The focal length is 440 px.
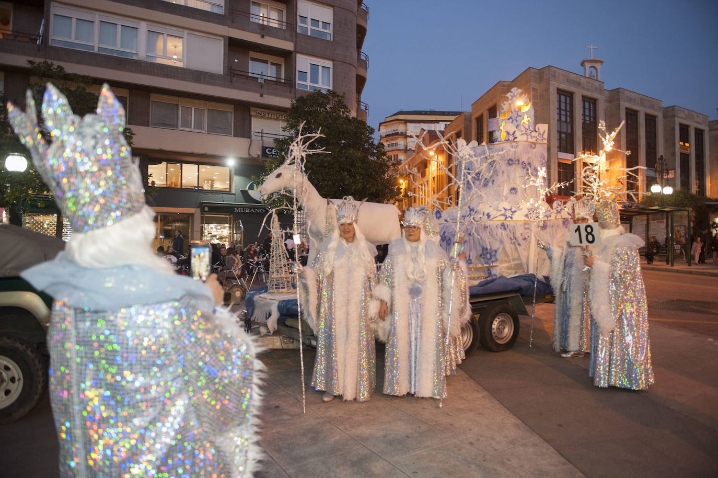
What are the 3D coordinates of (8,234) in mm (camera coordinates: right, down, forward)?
(-3612, -46, 4535)

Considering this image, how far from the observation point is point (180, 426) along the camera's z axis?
173 centimetres

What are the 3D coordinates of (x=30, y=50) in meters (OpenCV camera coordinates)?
(-13.67, -7.81, 18.31)

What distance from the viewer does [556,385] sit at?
17.4 feet

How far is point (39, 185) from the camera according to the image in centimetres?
1191

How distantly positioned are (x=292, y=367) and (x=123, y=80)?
18778 mm

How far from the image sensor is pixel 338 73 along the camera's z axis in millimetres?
24500

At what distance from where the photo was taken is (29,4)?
1955cm

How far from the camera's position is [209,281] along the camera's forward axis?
6.77 feet

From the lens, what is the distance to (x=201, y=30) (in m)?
21.4

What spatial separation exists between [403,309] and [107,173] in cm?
368

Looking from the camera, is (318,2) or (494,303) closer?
(494,303)

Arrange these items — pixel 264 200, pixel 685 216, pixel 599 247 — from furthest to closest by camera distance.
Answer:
pixel 685 216
pixel 264 200
pixel 599 247

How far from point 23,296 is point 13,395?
95 cm

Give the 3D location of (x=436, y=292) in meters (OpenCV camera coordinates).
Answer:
(0.86, 0.59, 4.88)

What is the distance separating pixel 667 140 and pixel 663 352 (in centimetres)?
4187

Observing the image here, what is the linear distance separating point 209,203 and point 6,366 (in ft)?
61.0

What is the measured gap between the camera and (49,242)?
506 centimetres

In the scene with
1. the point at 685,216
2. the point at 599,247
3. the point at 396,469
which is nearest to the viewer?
the point at 396,469

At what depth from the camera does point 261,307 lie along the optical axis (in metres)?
6.68

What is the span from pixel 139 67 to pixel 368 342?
20.4 m

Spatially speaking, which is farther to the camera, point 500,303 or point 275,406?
point 500,303
